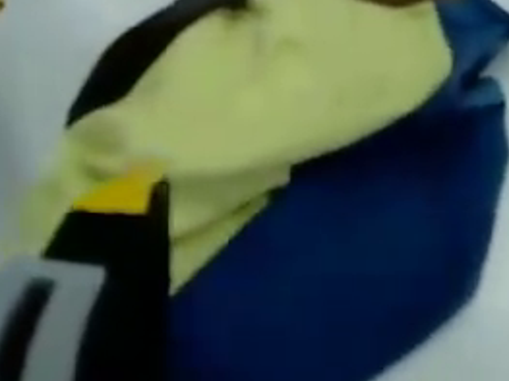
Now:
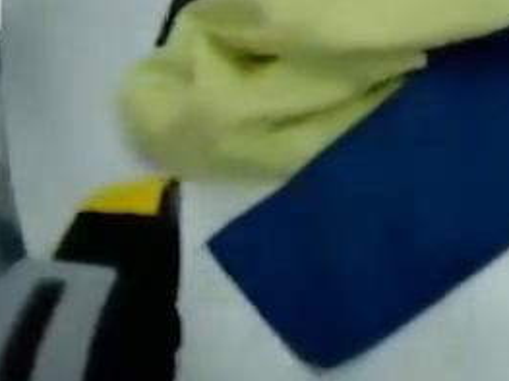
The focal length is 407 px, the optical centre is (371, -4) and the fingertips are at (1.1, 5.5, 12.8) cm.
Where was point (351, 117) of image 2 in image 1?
[217, 241]
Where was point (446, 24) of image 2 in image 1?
[321, 127]
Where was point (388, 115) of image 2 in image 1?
[254, 236]
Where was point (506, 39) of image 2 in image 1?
[386, 136]
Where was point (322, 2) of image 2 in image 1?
[191, 117]
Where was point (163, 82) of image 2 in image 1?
[48, 209]
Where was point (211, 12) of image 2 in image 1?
[84, 138]
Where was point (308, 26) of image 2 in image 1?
[171, 150]
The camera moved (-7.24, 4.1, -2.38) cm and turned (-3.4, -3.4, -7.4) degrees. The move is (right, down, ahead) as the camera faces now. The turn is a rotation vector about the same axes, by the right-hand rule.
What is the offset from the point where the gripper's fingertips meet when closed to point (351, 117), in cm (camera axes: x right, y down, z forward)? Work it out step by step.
In image 1: (217, 241)
Lens distortion: too large to triangulate
Depth by eye ≈ 21.1 cm
Right of the camera ≈ -1.1 cm
Down from the camera ≈ 6.5 cm
From the fingertips = (right, down, depth) − fingertips = (-1.1, 6.5, 21.1) − (1.1, 5.5, 12.8) = (-2.2, 1.0, 8.3) cm
Between the fingers? no
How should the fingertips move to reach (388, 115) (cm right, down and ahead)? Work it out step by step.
In image 1: (254, 236)
Lens distortion: too large to triangulate
Depth by eye ≈ 21.3 cm
Right of the camera ≈ 0.9 cm
Down from the camera ≈ 6.4 cm
From the fingertips = (right, down, depth) − fingertips = (0.9, 6.4, 21.3) − (1.1, 5.5, 12.8) = (-0.2, 0.9, 8.5) cm
Between the fingers? no
